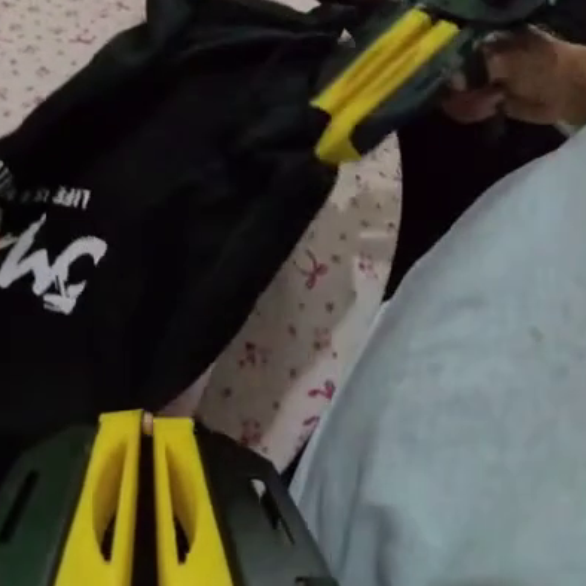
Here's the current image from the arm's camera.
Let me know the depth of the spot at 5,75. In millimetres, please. 342mm
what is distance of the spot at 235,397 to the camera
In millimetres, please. 253mm
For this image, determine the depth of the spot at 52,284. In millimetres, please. 235mm
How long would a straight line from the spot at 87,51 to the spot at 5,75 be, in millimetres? 89mm
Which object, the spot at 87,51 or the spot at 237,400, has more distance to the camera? the spot at 87,51
